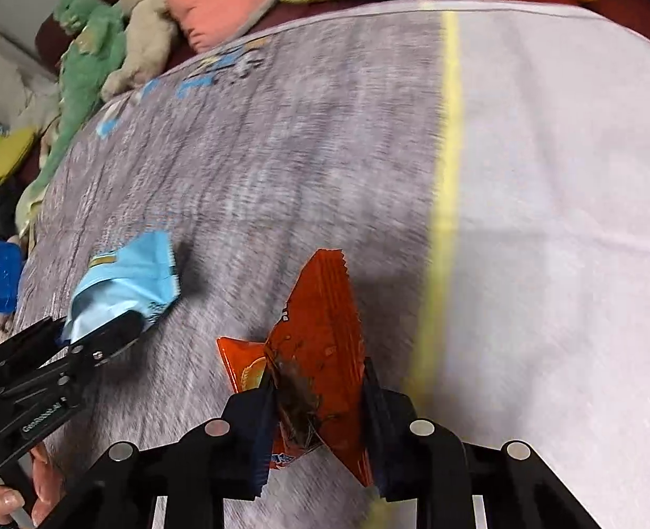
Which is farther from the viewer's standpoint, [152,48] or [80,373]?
[152,48]

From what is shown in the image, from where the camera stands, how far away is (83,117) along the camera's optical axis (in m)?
0.59

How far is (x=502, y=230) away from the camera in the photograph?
144mm

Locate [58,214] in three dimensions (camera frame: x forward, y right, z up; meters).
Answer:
(0.394, -0.437, 0.092)

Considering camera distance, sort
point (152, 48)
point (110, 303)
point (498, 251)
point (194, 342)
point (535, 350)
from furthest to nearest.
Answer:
point (152, 48), point (194, 342), point (110, 303), point (498, 251), point (535, 350)

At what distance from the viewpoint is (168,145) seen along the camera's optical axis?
0.977ft

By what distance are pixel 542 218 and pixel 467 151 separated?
57 mm

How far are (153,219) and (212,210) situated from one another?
75 mm

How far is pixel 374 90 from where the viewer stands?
209 millimetres

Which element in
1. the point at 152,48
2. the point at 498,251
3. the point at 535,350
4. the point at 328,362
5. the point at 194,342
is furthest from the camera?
the point at 152,48

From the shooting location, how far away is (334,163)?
197mm

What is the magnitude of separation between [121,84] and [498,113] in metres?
0.66

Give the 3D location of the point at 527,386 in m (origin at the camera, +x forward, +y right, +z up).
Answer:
(0.116, 0.091, -0.052)

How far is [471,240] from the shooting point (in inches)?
5.86

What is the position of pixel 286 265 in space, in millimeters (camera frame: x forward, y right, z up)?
(186, -22, 0)

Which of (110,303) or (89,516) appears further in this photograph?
(110,303)

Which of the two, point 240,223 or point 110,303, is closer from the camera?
point 110,303

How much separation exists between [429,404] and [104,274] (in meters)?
0.18

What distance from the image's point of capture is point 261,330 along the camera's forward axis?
0.581 feet

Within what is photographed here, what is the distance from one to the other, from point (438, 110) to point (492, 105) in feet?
0.12

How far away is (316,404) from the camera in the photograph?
0.10 m

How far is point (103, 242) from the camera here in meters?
0.28

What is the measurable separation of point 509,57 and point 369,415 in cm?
25.3
